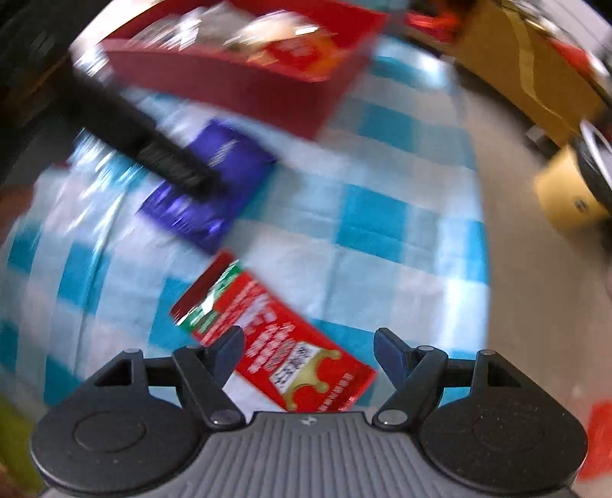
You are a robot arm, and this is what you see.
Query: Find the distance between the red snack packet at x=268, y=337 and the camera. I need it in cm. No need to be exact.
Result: 19
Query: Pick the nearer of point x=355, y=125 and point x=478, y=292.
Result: point x=478, y=292
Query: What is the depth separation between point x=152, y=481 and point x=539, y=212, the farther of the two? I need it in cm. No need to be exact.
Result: 60
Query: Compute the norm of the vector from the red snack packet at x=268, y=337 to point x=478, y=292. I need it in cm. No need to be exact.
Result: 17
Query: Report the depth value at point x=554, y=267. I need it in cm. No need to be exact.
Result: 60
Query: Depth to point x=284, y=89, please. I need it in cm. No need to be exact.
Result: 19
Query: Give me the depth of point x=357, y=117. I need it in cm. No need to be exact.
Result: 25
